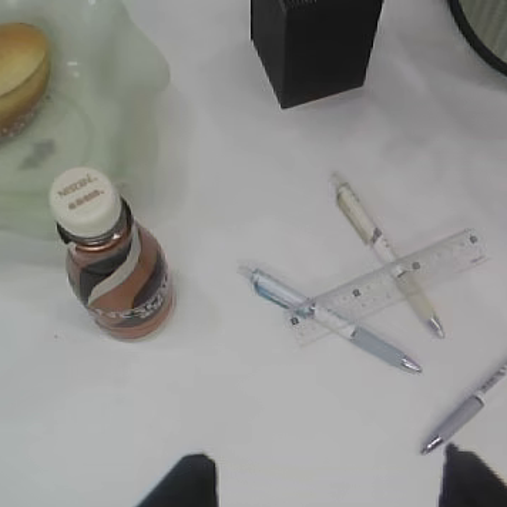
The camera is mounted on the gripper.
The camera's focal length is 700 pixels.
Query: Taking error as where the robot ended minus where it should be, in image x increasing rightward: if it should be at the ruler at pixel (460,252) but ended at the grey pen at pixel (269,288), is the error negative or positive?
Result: negative
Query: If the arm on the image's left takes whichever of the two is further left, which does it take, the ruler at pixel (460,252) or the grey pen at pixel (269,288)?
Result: the grey pen
